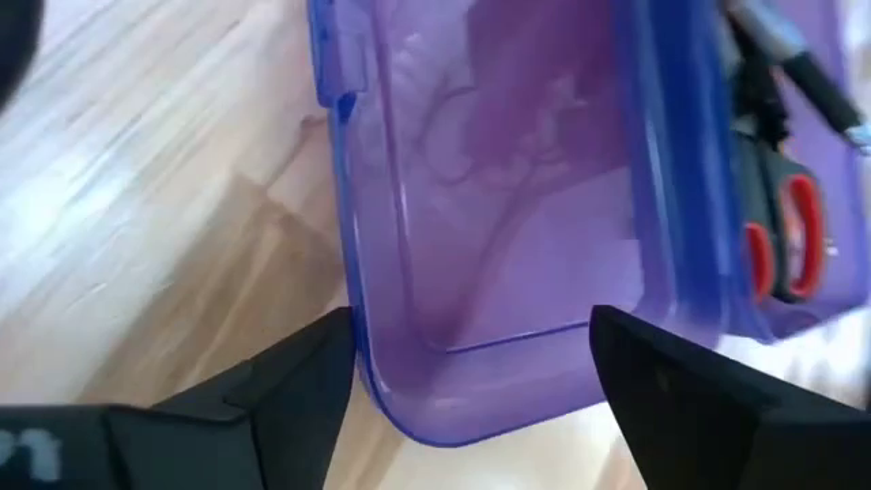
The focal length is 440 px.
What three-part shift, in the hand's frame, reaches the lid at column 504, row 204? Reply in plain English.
The hand-frame displacement from the fingertips to the lid at column 504, row 204 is 0.013m to the right, 0.017m up and 0.055m forward.
